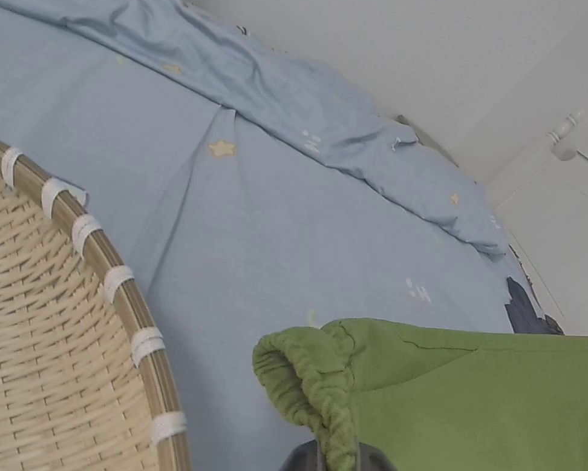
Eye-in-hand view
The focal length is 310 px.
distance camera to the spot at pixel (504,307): 55.6 centimetres.
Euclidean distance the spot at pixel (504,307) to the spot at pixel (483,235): 20.1 centimetres.
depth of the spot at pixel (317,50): 132.2 centimetres.
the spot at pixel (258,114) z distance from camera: 45.8 centimetres.
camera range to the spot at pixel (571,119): 94.2 centimetres.
